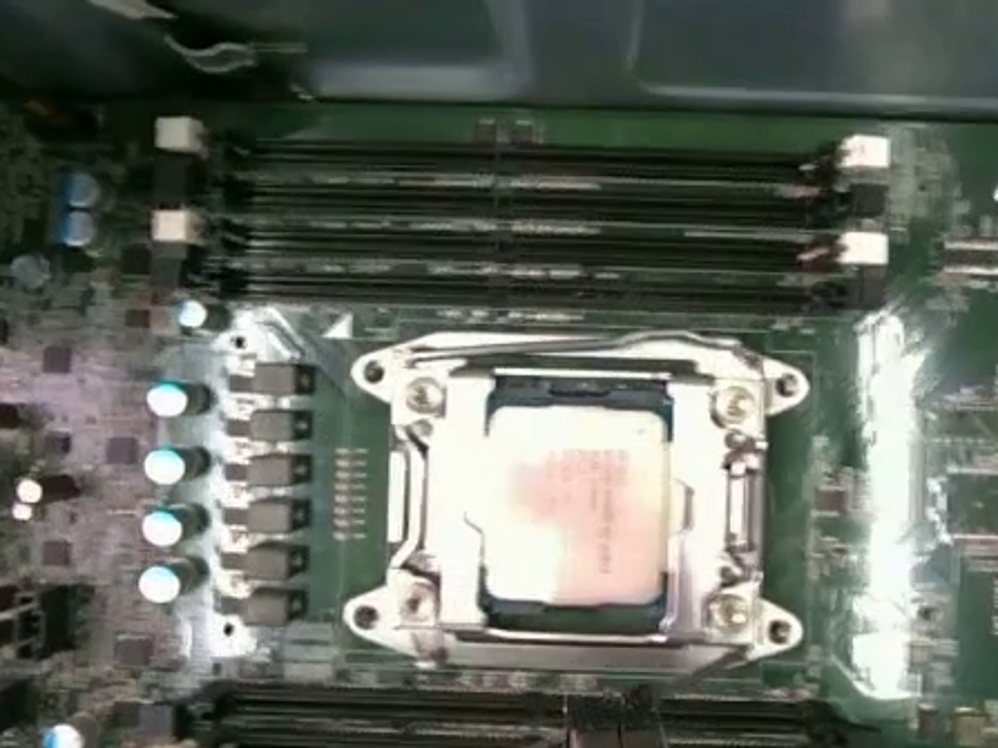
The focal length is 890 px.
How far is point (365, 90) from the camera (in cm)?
20.6
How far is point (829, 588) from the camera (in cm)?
20.2
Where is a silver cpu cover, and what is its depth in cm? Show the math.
Position in the image: (579, 476)
Edges: (390, 495), (763, 505)
Size in the image = sqrt((763 - 390)**2 + (505 - 495)**2) = 373 px
Actual size ~ 8.3 cm
Distance = focal length * actual size / size in the image = 890 * 8.3 / 373 = 19.8 cm
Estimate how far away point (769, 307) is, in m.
0.201
